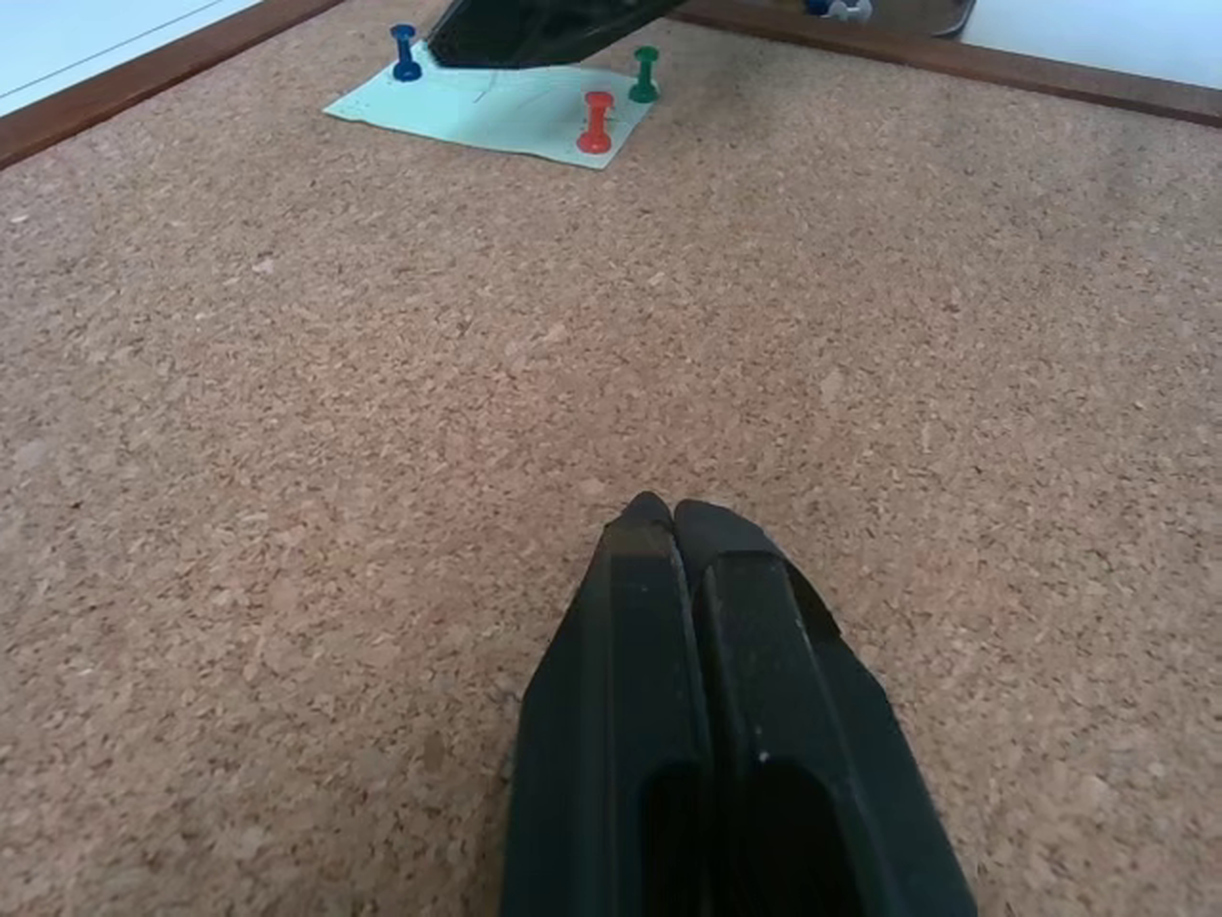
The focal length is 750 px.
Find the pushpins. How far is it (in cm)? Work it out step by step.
Location: (596, 119)
Edge pixels: (592, 154), (598, 93)
Apparent size = √((598 − 592)² + (154 − 93)²) = 61 px
Actual size ≈ 1.4 cm
Depth = focal length × actual size ÷ apparent size = 750 × 1.4 ÷ 61 = 17.2 cm
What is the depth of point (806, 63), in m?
0.215
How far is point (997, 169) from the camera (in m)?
0.178
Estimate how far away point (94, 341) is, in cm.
13.2
